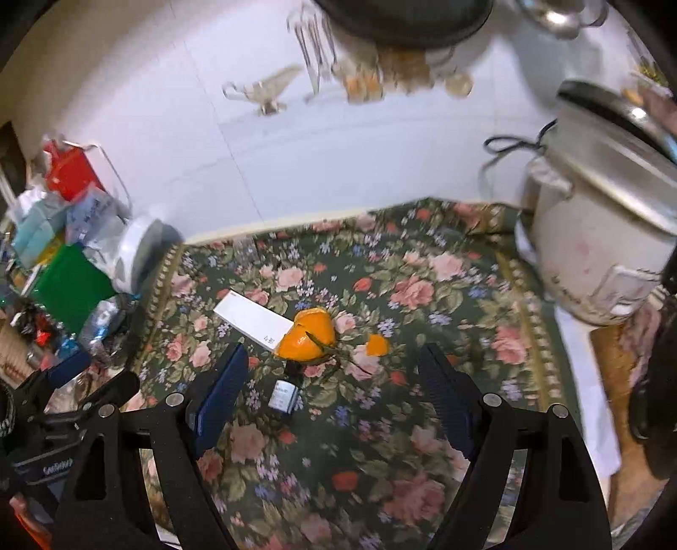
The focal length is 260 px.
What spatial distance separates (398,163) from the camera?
1.217 ft

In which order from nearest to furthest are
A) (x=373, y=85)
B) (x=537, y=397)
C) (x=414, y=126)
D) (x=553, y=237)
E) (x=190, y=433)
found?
(x=190, y=433) < (x=537, y=397) < (x=553, y=237) < (x=373, y=85) < (x=414, y=126)

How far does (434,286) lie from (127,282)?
0.56 m

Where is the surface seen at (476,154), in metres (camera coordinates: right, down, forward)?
(0.228, -0.196, 0.328)

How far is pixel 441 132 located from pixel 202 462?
1.878 feet

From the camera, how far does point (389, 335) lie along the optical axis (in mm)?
321

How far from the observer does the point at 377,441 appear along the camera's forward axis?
23.6 cm

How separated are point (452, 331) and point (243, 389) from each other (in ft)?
0.94

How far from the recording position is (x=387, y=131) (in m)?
0.34

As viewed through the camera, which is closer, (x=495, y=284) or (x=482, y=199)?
(x=495, y=284)

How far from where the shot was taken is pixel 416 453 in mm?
215

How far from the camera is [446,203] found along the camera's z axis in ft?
1.25

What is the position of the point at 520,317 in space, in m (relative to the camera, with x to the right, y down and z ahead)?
(0.254, 0.052, 0.278)

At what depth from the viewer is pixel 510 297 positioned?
0.30 m

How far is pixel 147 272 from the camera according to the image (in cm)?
45.5

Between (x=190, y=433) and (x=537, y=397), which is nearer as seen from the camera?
(x=190, y=433)

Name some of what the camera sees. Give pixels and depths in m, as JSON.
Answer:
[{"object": "big orange peel", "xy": [305, 340], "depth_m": 0.291}, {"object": "white carton", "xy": [254, 320], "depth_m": 0.373}, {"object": "peel scrap", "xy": [377, 345], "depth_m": 0.316}, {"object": "small dark bottle", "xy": [284, 396], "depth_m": 0.274}, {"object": "floral tablecloth", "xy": [423, 305], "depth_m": 0.337}]

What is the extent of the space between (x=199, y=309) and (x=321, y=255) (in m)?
0.25
